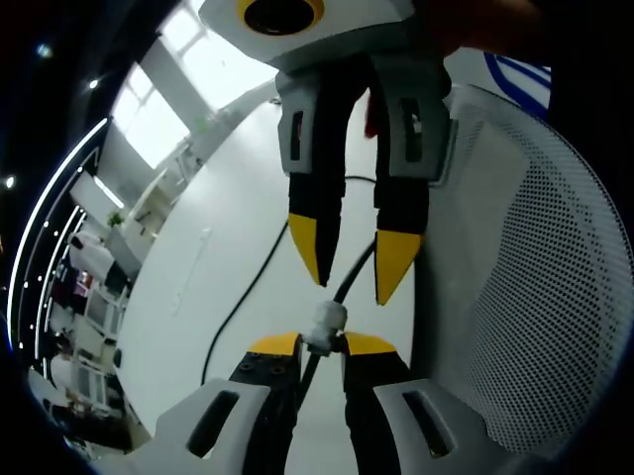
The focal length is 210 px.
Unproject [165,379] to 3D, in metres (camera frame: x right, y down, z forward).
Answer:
(-0.404, 0.365, 0.340)

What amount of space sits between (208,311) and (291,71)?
1.566 feet

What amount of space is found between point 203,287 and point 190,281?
0.266 feet

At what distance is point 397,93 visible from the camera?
6.2cm

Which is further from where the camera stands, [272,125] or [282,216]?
[272,125]

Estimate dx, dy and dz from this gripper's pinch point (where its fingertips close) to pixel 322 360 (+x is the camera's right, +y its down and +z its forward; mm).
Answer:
(-1, 114, 147)

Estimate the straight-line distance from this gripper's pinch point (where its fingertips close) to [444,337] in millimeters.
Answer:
194

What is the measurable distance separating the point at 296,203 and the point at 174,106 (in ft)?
10.54

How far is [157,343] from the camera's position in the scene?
0.43 meters

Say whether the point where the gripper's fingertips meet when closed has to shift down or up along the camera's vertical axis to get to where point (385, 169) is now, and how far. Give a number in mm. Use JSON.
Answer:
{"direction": "up", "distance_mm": 87}

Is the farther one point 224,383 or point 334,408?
point 334,408

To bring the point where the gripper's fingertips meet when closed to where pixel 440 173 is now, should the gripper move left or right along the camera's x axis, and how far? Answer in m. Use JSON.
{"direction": "right", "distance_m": 0.042}

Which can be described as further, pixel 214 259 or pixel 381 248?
pixel 214 259

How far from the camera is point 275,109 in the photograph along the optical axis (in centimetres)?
125.7

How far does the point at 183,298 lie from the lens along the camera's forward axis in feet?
1.57

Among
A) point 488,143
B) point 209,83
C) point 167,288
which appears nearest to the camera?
point 488,143

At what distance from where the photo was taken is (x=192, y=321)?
1.357 ft

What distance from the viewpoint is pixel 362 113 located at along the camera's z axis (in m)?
0.65

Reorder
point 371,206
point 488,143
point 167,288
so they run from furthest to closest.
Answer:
point 167,288
point 371,206
point 488,143

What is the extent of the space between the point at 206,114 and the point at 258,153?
215.4 centimetres

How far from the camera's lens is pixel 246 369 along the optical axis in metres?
0.07

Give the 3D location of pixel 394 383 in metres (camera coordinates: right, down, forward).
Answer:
(0.026, 0.051, 0.058)

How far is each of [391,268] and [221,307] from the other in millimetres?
417

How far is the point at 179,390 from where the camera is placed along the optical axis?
0.31 metres

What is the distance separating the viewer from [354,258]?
13.34 inches

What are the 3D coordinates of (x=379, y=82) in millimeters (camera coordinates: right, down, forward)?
(24, -63, 64)

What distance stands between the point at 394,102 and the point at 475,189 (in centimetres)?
18.0
